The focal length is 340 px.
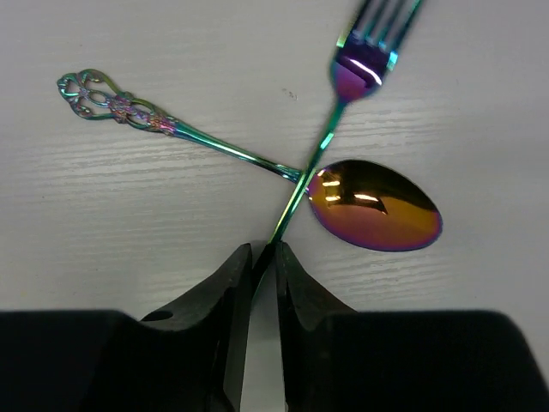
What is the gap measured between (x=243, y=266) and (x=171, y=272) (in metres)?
0.056

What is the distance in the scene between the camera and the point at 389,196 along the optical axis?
14.1 centimetres

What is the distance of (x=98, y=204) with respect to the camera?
15.1cm

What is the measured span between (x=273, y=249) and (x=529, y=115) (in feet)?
0.416

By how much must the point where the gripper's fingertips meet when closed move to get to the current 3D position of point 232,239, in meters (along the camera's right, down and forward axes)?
(-0.015, -0.005, 0.004)

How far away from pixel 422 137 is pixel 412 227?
0.040m

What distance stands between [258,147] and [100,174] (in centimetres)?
7.1

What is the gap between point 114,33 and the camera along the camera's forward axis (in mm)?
142

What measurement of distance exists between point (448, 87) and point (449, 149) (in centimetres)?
2.7

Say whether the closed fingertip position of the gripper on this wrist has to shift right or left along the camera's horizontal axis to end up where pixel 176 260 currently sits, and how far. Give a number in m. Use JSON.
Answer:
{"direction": "left", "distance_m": 0.040}

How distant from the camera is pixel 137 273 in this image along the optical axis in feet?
0.507

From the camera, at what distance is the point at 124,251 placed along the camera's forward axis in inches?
6.03

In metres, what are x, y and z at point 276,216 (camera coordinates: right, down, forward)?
(0.000, 0.004, 0.152)

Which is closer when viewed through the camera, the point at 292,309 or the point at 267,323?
the point at 292,309

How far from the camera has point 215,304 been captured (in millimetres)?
82

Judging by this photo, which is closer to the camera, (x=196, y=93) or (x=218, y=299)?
(x=218, y=299)

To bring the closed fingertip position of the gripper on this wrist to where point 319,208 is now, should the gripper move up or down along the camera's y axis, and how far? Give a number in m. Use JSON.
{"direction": "up", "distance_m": 0.019}

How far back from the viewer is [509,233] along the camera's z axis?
6.01 inches

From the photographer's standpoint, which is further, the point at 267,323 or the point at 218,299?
the point at 267,323

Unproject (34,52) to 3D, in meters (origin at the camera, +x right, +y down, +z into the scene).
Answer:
(-0.103, -0.066, 0.143)

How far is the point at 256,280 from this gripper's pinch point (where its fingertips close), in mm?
14

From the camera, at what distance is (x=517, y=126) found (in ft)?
0.482

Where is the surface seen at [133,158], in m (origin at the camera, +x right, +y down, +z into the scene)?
(-0.063, -0.022, 0.148)

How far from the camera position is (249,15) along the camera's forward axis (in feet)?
0.464

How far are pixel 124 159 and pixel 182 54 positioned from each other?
0.169 ft
